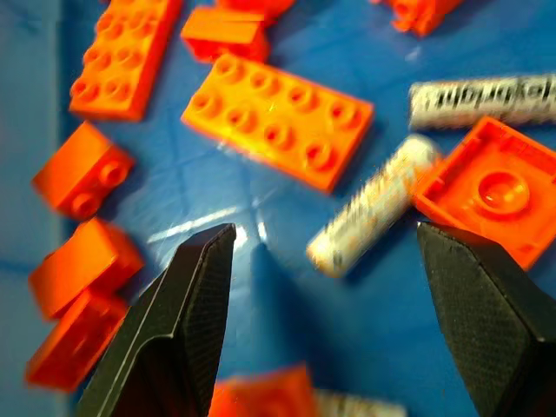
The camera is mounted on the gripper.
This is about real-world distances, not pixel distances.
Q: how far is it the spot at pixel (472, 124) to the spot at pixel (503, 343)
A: 0.071m
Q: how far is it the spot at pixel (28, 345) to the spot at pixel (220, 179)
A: 0.083m
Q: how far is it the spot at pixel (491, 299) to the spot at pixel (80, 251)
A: 0.117m
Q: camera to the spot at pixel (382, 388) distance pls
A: 0.094m
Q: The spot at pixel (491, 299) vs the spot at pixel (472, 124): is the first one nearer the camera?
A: Yep
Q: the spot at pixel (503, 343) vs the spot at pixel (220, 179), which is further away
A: The spot at pixel (220, 179)
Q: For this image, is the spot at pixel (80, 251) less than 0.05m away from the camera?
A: Nope
